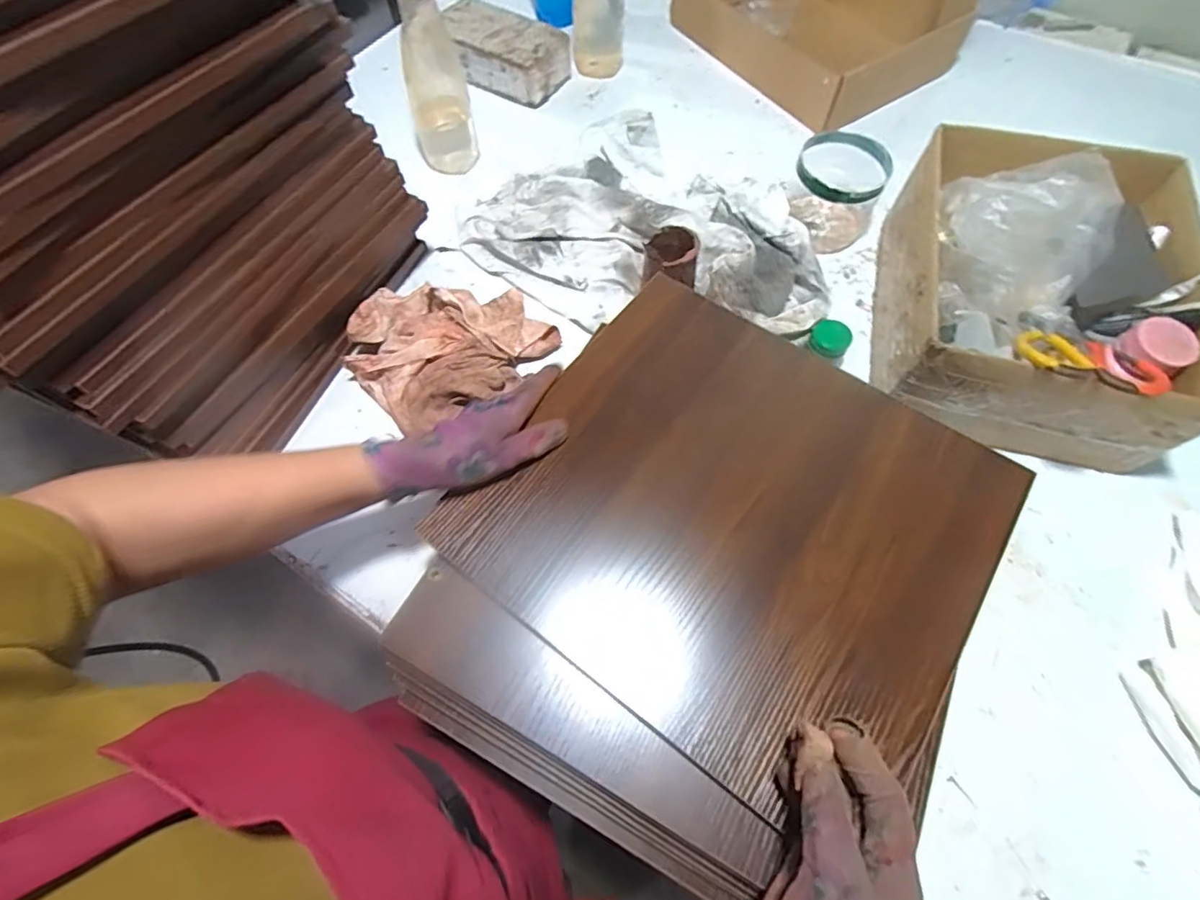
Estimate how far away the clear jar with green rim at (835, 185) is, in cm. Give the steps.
Edge pixels: (839, 130), (839, 252)
Physical span ≈ 14.6 cm
Span in pixels = 252 - 130 = 122 px
Focal length ≈ 550 px
Distance from the camera = focal length * physical span / span in pixels = 550 * 14.6 / 122 = 65.8 cm
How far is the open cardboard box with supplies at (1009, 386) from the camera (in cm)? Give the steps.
Edge pixels: (1033, 133), (1033, 457)
Physical span ≈ 32.5 cm
Span in pixels = 457 - 133 = 324 px
Distance from the camera = focal length * physical span / span in pixels = 550 * 32.5 / 324 = 55.2 cm
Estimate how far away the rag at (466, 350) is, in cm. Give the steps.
Edge pixels: (346, 336), (561, 336)
Physical span ≈ 23.0 cm
Span in pixels = 561 - 346 = 215 px
Distance from the camera = focal length * physical span / span in pixels = 550 * 23.0 / 215 = 58.8 cm
